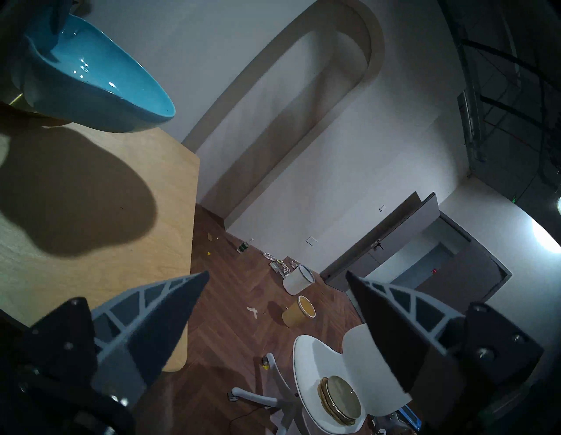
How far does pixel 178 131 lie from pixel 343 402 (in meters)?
1.814

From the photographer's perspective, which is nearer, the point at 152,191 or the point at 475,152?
the point at 152,191

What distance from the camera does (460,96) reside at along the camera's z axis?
2.213 m

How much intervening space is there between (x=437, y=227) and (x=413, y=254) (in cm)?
85.4

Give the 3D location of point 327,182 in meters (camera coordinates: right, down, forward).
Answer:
(0.501, -0.355, 2.148)

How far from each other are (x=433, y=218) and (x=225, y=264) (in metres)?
3.312

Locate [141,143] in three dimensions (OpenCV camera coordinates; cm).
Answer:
(-29.9, -16.4, 43.4)

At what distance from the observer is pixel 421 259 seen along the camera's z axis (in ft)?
16.488

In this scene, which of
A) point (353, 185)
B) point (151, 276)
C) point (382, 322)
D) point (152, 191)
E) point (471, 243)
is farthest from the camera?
point (471, 243)

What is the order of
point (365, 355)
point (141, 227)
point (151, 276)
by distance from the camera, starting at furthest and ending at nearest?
point (365, 355)
point (141, 227)
point (151, 276)

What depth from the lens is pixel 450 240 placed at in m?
4.663

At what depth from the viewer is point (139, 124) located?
0.178 m

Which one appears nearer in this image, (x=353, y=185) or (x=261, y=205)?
(x=261, y=205)

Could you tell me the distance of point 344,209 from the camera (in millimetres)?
2453

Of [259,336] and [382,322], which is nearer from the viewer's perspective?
[382,322]

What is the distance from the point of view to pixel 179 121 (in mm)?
1420

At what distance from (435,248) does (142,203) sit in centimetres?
624.2

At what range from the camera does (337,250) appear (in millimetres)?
3249

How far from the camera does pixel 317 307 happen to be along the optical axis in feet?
8.034

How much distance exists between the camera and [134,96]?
0.829 feet

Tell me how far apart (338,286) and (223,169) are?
268.5 centimetres

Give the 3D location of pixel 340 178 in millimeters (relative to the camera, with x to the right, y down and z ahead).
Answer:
(651, -405, 2171)

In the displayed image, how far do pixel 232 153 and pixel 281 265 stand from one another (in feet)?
4.528
